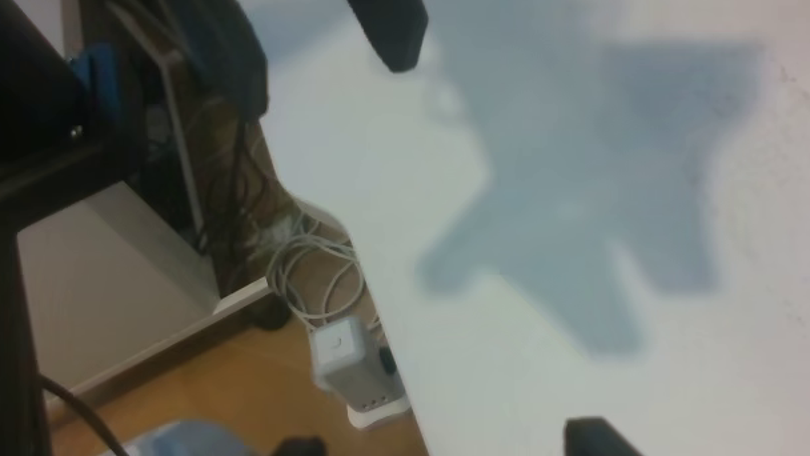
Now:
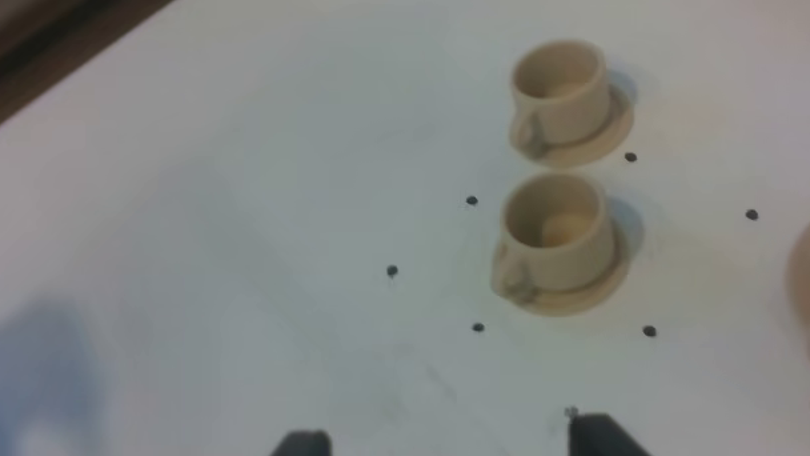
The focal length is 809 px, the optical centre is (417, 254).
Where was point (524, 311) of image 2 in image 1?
out of view
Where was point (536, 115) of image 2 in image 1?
out of view
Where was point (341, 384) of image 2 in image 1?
[685, 76]
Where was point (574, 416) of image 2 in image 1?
on the gripper
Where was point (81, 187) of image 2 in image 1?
out of view
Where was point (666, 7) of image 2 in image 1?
out of view
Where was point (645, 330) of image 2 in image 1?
out of view
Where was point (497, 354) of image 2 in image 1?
out of view
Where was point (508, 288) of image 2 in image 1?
out of view
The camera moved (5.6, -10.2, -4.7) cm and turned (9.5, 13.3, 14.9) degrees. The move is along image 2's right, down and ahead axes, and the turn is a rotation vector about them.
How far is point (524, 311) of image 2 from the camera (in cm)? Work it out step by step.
Match in image 1: out of view, so can't triangulate
Estimated depth ≈ 42.6 cm
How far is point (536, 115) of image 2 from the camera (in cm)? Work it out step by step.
Match in image 1: out of view, so can't triangulate
Estimated depth ≈ 46.3 cm
